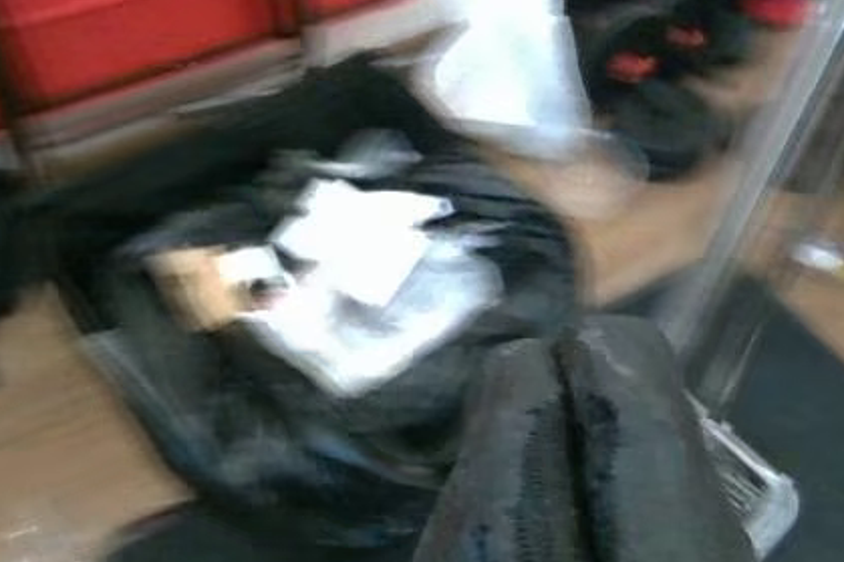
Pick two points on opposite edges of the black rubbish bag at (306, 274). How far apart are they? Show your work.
Real size: about 47.8 cm
Edge pixels: (156, 446), (439, 123)
Size in pixels = sqrt((439 - 156)^2 + (446 - 123)^2) = 429 px
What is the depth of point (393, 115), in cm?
103.4
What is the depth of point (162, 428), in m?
0.748
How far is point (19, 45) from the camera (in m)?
0.962
